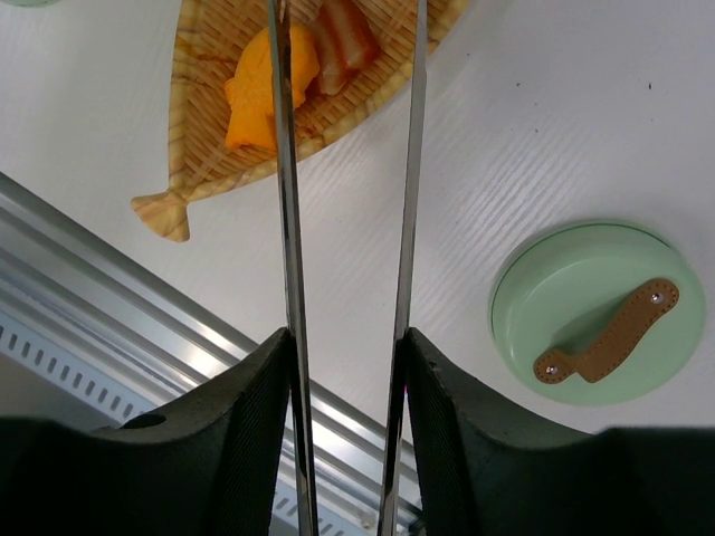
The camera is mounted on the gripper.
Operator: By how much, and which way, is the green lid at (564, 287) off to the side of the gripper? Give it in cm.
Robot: right: 11.1
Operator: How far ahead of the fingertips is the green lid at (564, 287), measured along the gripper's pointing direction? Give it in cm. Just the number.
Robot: 5.8
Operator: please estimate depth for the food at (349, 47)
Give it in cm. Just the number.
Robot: 19.6
